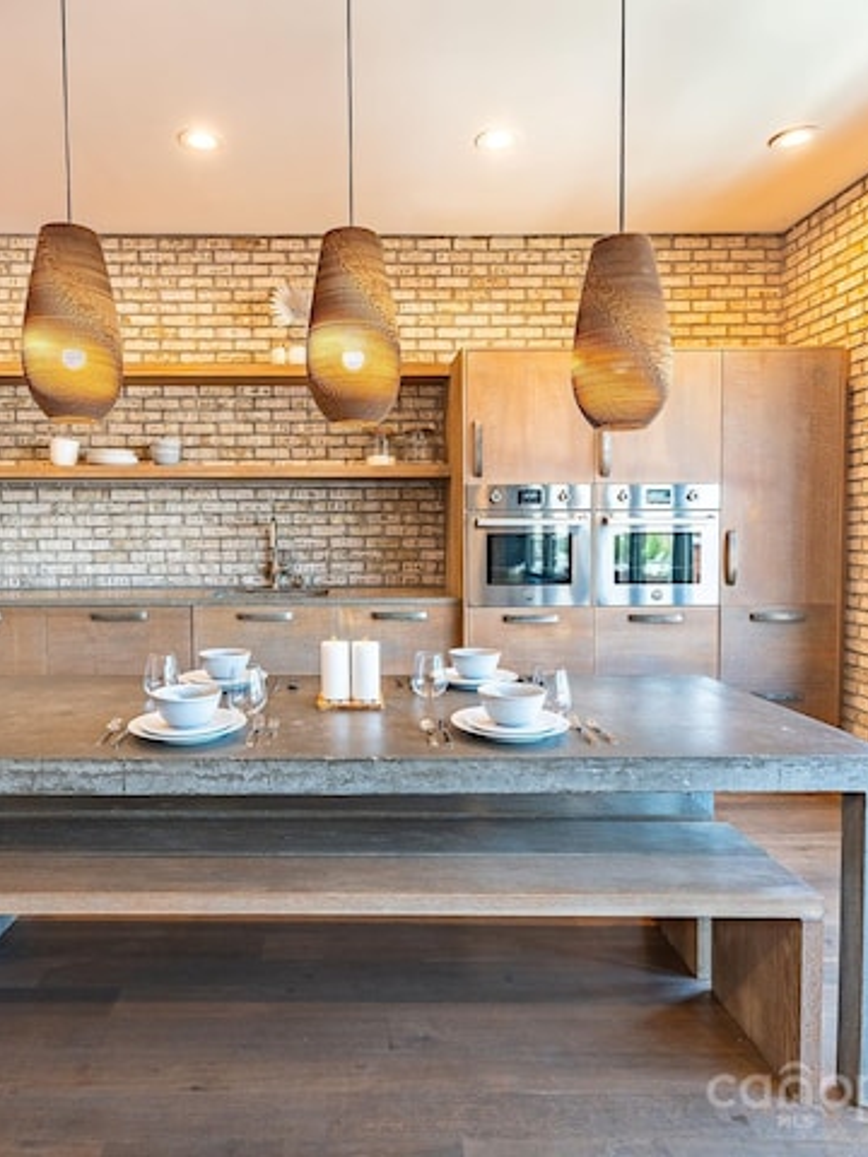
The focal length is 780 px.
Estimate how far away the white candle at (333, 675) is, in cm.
209.6
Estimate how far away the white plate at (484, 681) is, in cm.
231.1
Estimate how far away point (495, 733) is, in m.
1.78
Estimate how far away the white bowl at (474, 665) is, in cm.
233.8
